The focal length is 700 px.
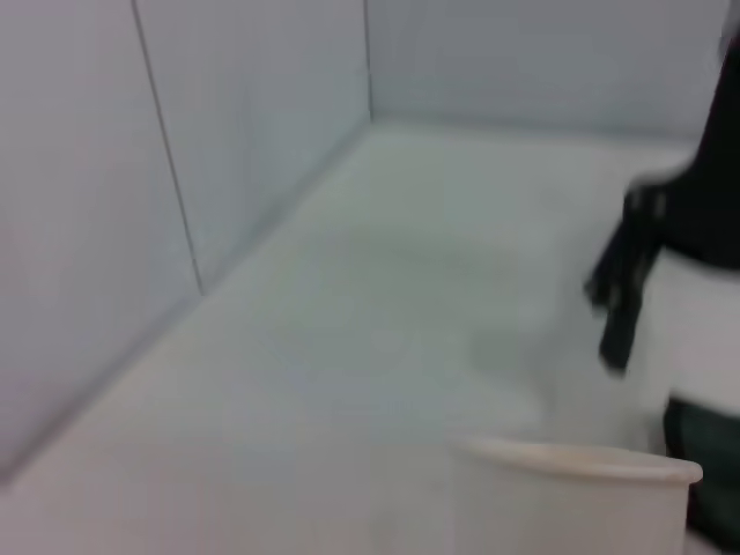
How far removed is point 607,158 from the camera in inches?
27.01

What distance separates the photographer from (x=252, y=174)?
0.622 meters

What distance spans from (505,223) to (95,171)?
0.329 metres

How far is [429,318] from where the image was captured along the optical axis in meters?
0.502

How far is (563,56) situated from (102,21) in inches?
19.24

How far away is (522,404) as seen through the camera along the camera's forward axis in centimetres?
42.9

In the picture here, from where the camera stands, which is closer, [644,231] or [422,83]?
[644,231]

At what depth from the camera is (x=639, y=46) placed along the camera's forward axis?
710 millimetres

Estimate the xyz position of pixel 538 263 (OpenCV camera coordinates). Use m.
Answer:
(0.137, -0.014, 0.551)

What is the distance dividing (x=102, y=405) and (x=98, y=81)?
202 millimetres

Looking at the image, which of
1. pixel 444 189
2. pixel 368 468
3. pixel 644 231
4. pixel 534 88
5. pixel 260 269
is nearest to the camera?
pixel 644 231

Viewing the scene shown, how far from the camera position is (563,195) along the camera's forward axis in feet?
2.080

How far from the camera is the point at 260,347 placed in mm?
485

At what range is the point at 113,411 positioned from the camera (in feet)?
1.451

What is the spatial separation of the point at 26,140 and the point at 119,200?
3.34 inches

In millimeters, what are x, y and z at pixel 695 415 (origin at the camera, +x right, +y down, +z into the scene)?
(179, 73, 383)

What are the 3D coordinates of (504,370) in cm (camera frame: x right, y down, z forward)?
(9.2, 5.8, 45.4)

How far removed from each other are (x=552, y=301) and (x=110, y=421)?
31.0 cm

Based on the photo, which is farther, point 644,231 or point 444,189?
point 444,189

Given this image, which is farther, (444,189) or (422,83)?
(422,83)

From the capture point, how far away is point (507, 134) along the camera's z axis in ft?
2.446

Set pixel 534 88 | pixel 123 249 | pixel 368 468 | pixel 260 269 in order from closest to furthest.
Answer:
pixel 368 468
pixel 123 249
pixel 260 269
pixel 534 88

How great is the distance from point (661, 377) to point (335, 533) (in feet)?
0.741
